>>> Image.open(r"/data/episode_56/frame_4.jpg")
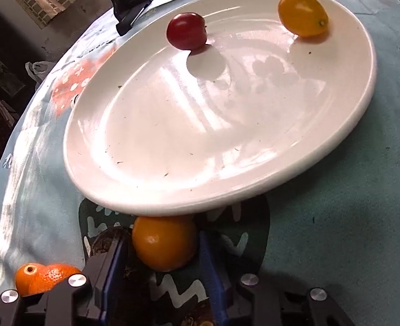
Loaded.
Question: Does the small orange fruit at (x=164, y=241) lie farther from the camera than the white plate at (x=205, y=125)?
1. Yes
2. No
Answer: 2

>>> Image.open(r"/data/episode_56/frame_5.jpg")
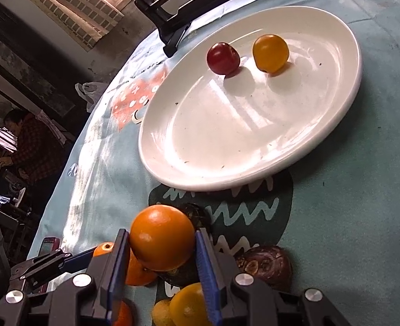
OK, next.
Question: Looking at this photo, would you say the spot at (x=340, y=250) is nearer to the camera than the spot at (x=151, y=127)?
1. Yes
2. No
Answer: 1

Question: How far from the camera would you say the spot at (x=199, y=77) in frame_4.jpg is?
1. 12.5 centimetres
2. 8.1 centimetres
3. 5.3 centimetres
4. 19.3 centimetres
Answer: 4

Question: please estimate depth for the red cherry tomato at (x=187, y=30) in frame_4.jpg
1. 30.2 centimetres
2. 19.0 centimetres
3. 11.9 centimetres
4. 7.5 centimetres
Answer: 2

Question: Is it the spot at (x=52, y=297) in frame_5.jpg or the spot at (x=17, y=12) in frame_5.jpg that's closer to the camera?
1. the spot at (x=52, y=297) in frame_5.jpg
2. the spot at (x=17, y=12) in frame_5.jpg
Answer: 1

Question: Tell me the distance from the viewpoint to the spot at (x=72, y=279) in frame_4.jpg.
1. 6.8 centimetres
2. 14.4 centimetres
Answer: 1

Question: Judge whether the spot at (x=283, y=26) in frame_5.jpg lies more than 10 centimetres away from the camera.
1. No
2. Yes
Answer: 2

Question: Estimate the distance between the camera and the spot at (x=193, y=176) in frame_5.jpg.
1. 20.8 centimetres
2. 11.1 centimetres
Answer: 1

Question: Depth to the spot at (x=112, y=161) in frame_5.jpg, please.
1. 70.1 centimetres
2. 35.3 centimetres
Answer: 2

